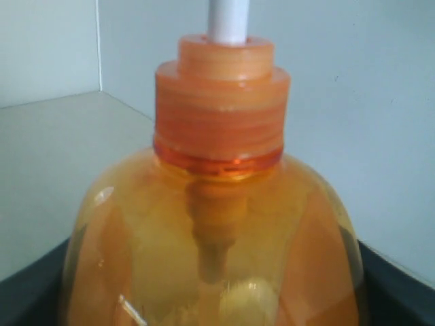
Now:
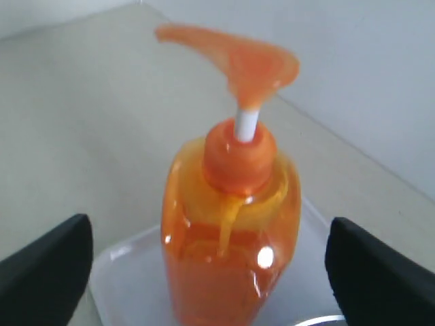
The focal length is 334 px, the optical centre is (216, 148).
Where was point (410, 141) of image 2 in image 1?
[413, 222]
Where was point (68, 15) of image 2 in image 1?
[18, 107]
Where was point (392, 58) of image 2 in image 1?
[374, 125]
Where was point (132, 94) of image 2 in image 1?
[75, 180]
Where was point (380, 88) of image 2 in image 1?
[365, 161]
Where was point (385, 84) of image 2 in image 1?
[370, 156]
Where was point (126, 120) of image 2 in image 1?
[62, 210]
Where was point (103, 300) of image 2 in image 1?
out of view
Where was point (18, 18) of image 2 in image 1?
out of view
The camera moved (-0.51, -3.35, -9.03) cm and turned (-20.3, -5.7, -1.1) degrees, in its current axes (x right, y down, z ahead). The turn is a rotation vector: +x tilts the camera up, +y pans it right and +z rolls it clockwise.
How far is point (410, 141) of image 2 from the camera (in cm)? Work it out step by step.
Match in image 1: (413, 222)
Lens distortion: small
Without the rotation = (413, 222) rotated by (20.3, 5.7, 1.1) degrees = (456, 107)
Parallax in x = 456 - 410 = 46 px
Pixels from centre = 456 - 216 = 240 px
Depth = (focal length * move right - pixels from centre * move ahead) / parallax = (334 * (-0.51) - 240 * (-9.03)) / 46 = (-170.34 - (-2167.2)) / 46 = 1996.86 / 46 = 43.4 cm
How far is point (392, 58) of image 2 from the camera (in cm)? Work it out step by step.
Match in image 1: (374, 125)
Lens distortion: small
Without the rotation = (374, 125) rotated by (20.3, 5.7, 1.1) degrees = (437, -4)
Parallax in y = -4 - 58 = -62 px
Pixels from centre = -4 - 148 = -152 px
Depth = (focal length * move down - pixels from centre * move ahead) / parallax = (334 * (-3.35) - (-152) * (-9.03)) / (-62) = (-1118.9 - 1372.56) / (-62) = -2491.46 / (-62) = 40.2 cm
